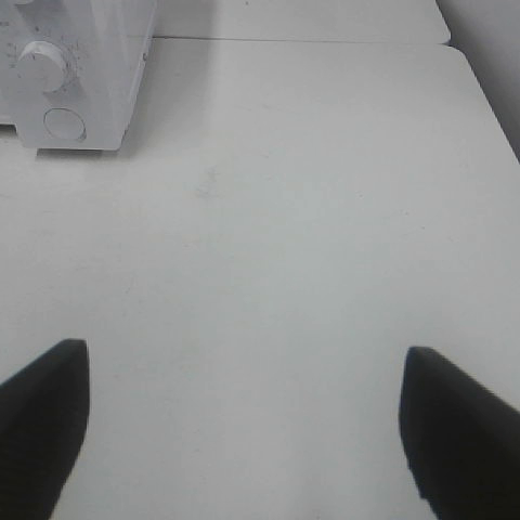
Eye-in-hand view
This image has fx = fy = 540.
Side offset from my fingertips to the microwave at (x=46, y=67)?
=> Left 157 millimeters.
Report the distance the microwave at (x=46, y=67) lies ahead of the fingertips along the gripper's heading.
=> 358 millimeters.
